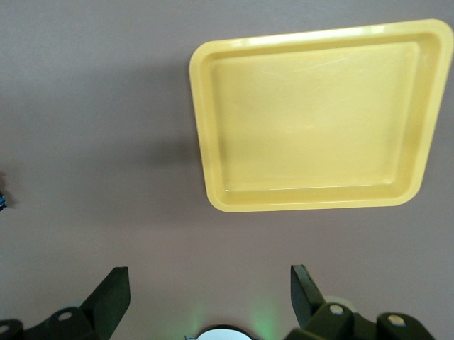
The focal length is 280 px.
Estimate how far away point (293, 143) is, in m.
0.431
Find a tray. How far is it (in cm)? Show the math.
Position in the image: (206, 134)
Edges: (198, 134), (438, 109)
Size in the image = sqrt((438 - 198)^2 + (134 - 109)^2) = 241 px
True size: about 33.7 cm
Depth = focal length * true size / size in the image = 280 * 33.7 / 241 = 39.2 cm
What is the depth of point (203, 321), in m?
0.633
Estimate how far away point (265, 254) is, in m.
0.531
